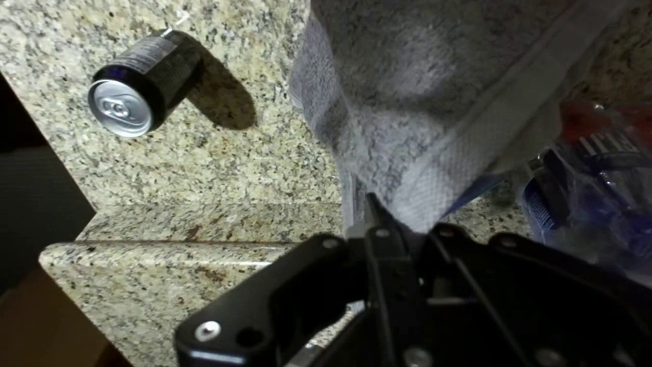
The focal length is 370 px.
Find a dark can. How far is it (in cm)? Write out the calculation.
Pixel: (137, 84)
Edge pixels: (126, 51), (169, 113)
Size in the image = √((169 − 126)² + (113 − 51)²) = 75 px
True size ≈ 6.7 cm
Depth = focal length × true size / size in the image = 370 × 6.7 / 75 = 33.1 cm
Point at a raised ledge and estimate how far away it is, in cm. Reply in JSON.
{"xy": [168, 253], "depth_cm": 47.5}
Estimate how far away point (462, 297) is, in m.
0.107
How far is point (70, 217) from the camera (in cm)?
193.1
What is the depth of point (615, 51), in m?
0.368
